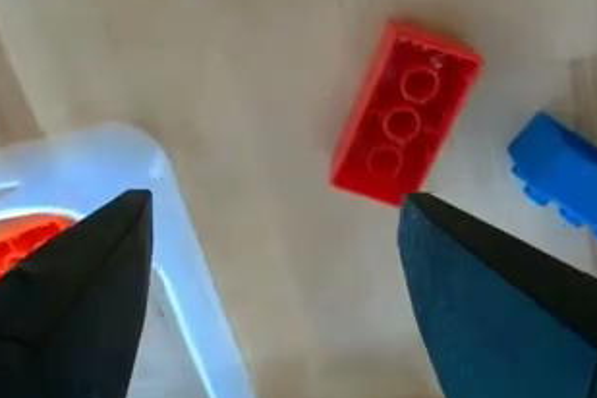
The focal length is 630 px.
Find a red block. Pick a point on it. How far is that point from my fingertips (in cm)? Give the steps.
Where the fingertips would meet: pixel (288, 223), depth ≈ 11.0 cm
Red block: pixel (404, 113), depth ≈ 22.3 cm
Forward = object depth − fingertip depth = 22.3 − 11.0 = 11.3 cm
Right of the fingertips ≈ 5.2 cm
Down from the fingertips ≈ -2.0 cm
Straight-line distance = √(forward² + right² + down²) = √(11.3² + 5.2² + (-2.0)²) = 12.6 cm
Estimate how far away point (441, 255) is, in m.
0.089
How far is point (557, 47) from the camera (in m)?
0.223
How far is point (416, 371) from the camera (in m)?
0.287
